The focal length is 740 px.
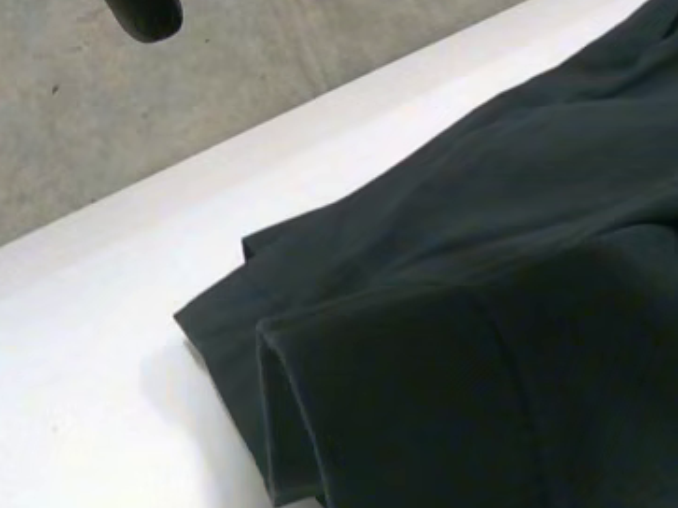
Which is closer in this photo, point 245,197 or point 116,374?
point 116,374

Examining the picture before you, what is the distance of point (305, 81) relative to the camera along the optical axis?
2.267ft

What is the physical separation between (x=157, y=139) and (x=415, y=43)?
260mm

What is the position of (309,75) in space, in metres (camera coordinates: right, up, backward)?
(-0.027, 0.168, -0.690)

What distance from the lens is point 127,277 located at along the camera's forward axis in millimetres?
503

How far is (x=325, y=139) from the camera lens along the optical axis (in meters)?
0.594

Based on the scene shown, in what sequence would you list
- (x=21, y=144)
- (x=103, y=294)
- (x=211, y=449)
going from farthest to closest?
1. (x=21, y=144)
2. (x=103, y=294)
3. (x=211, y=449)

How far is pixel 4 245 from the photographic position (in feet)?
2.118

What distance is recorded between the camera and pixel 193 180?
2.035 feet

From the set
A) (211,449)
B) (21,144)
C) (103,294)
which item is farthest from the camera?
(21,144)

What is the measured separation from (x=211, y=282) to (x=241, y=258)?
2.6cm

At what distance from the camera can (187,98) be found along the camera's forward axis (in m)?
0.667

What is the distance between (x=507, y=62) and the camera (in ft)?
1.998

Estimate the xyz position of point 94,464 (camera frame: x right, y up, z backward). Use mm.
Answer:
(-108, -94, -352)

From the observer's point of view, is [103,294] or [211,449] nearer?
[211,449]

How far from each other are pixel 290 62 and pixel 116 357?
358 mm

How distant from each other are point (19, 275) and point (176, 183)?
0.441ft

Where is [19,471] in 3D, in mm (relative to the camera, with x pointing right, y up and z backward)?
(-145, -99, -365)

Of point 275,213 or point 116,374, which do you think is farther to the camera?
point 275,213

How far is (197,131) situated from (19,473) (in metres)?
0.378

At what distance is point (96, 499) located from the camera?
33.4cm

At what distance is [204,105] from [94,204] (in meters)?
0.127

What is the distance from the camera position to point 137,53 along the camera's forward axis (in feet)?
2.111
